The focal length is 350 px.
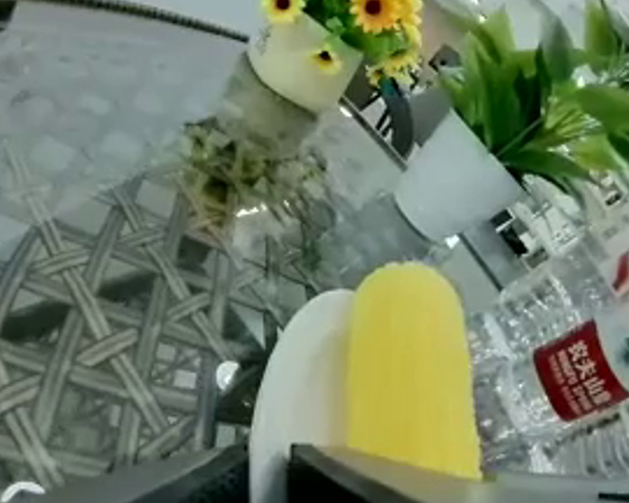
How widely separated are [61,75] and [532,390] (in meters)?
0.381

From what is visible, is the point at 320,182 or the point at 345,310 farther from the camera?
the point at 320,182

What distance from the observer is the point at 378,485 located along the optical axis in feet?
0.236

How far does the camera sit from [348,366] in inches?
5.21

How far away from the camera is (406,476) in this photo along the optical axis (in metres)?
0.077

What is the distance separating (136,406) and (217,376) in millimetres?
36

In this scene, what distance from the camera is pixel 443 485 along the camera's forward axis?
0.071 m

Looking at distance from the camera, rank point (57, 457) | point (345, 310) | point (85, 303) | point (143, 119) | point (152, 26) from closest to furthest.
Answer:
point (57, 457)
point (85, 303)
point (345, 310)
point (143, 119)
point (152, 26)

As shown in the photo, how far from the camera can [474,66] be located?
0.243 metres

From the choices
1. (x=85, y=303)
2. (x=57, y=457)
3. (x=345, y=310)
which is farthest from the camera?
(x=345, y=310)

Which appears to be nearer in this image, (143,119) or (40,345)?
(40,345)

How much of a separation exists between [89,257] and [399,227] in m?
0.270

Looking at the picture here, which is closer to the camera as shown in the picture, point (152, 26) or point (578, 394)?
point (578, 394)

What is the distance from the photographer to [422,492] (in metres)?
0.067

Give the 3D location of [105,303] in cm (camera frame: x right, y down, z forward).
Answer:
(-7.9, 2.0, 11.9)

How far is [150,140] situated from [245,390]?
0.492 feet

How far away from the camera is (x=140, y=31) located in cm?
26.0

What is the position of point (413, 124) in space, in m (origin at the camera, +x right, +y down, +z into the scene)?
(0.353, -0.448, 1.210)

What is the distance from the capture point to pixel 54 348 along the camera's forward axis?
0.097m

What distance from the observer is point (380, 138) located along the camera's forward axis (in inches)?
18.52

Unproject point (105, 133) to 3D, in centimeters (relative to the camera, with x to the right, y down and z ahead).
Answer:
(-11.3, -6.7, 16.9)

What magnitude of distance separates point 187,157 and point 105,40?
0.440 feet

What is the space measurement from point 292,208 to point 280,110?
13.8 cm
